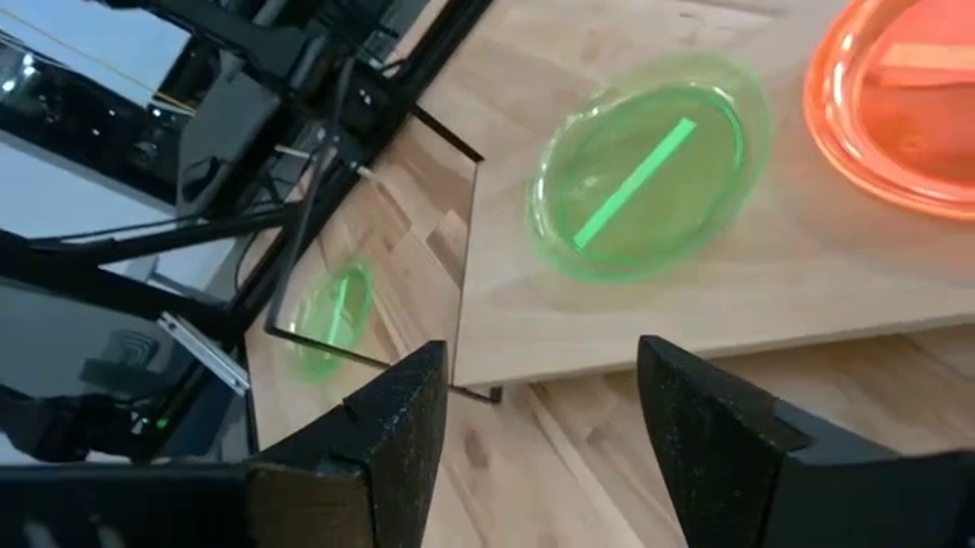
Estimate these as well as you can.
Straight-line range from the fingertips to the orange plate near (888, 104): 23.3 cm.
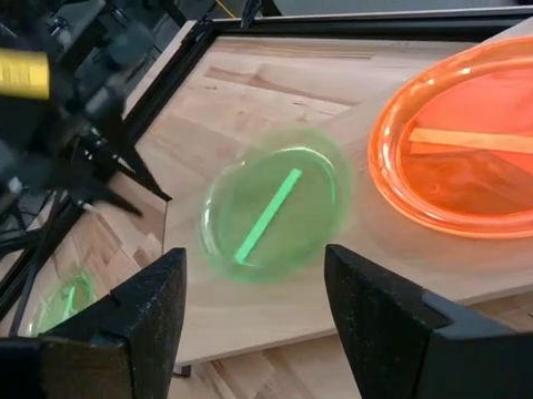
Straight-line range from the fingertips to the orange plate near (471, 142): 23.2 cm.
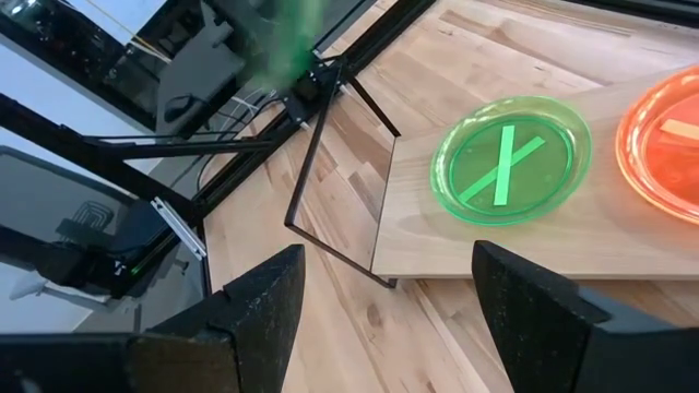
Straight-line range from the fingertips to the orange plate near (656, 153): 31.2 cm.
